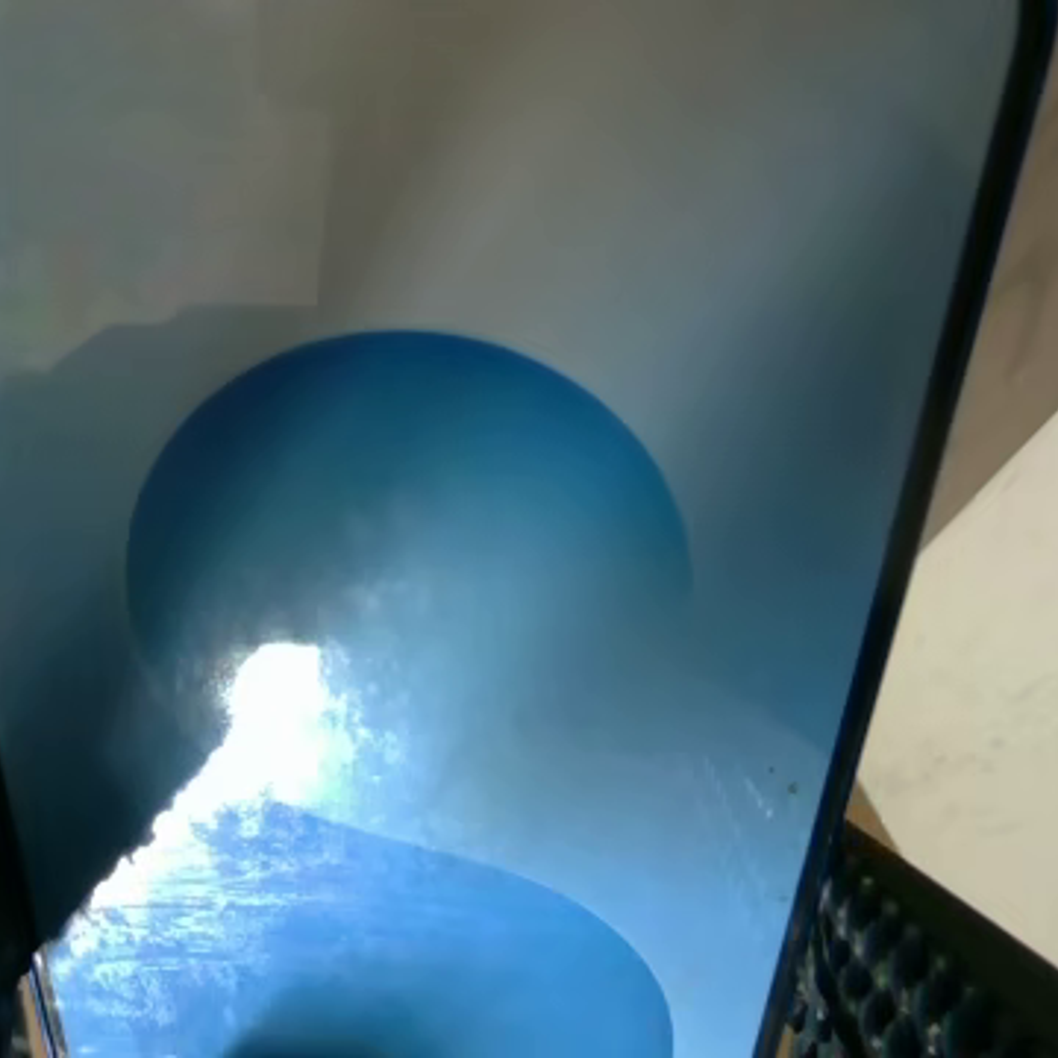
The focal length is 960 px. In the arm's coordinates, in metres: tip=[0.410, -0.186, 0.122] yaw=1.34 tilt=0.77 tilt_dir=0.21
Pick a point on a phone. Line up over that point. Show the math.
Phone: at (427, 310)
Spot straight below the gripper: (409, 868)
Gap right in the image ≈ 0.013 m
Gap up in the image ≈ 0.047 m
Image right, in the arm's axes = (cos(yaw), sin(yaw)) = (cos(1.34), sin(1.34)) = (0.229, 0.973)
Image up, in the arm's axes = (-sin(yaw), cos(yaw)) = (-0.973, 0.229)
Move = gap right × image right + gap up × image up = 0.013 × (0.229, 0.973) + 0.047 × (-0.973, 0.229) = (-0.043, 0.023) m
Goal = tip + move = (0.410, -0.186) + (-0.043, 0.023) = (0.367, -0.163) m
Length of the move = √((-0.043)² + 0.023²) = 0.049 m
Already lined up (within 0.02 m)? 0.049 ≥ 0.02, so no
